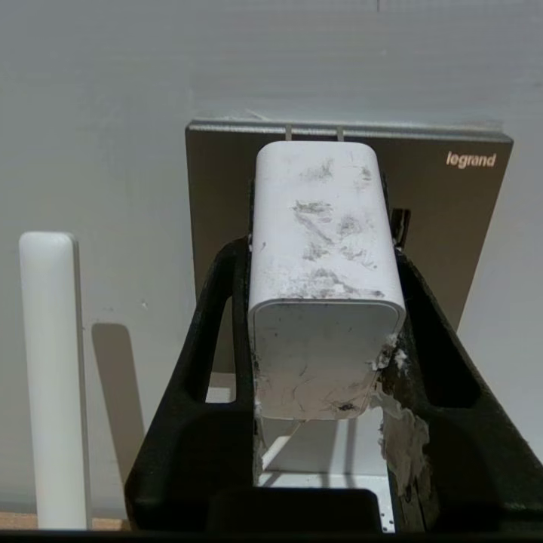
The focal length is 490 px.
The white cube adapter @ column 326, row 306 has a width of 2.8 centimeters.
